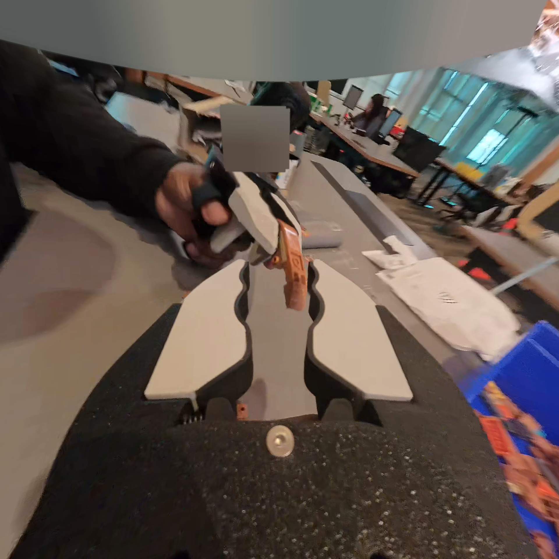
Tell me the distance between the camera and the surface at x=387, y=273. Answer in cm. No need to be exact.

43 centimetres

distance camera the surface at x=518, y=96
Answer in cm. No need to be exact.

499 centimetres

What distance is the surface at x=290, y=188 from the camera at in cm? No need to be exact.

57 centimetres

